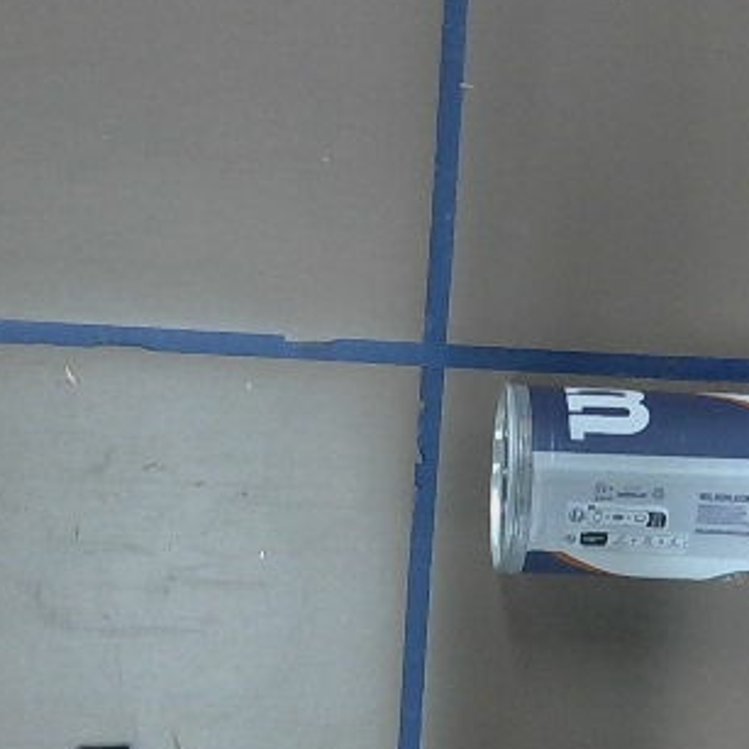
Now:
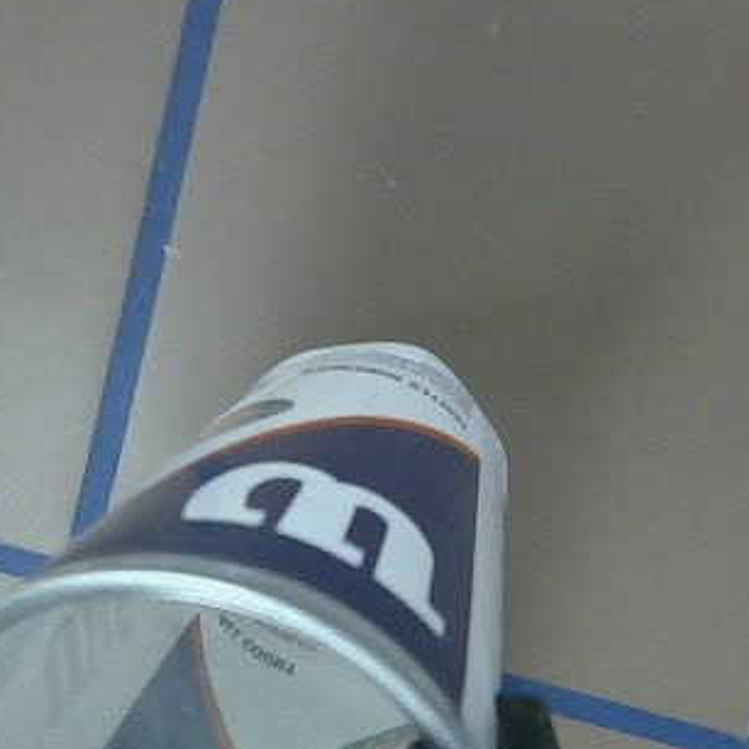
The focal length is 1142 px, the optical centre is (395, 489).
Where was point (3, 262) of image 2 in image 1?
[343, 120]
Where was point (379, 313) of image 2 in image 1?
[630, 95]
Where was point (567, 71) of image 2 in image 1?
out of view
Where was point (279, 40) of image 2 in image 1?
out of view
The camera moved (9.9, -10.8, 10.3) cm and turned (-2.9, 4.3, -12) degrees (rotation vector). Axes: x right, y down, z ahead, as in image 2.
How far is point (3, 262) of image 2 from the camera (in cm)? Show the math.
In image 1: (343, 120)
Lens distortion: small
With the camera's turn undone = (343, 120) rotated by (2.9, -4.3, 12) degrees = (342, 42)
Shift in x = 342 - 3 = 339 px
Pixels from centre = 342 - 395 = -53 px
Depth = (focal length * move right - pixels from centre * move ahead) / shift = (1142 * 9.9 - (-53) * 10.3) / 339 = (11305.8 - (-545.9)) / 339 = 11851.7 / 339 = 35.0 cm
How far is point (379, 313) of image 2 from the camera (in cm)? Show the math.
In image 1: (630, 95)
Lens distortion: small
With the camera's turn undone = (630, 95) rotated by (2.9, -4.3, 12) degrees = (628, 85)
Shift in x = 628 - 379 = 249 px
Pixels from centre = 628 - 395 = 233 px
Depth = (focal length * move right - pixels from centre * move ahead) / shift = (1142 * 9.9 - 233 * 10.3) / 249 = (11305.8 - 2399.9) / 249 = 8905.9 / 249 = 35.8 cm
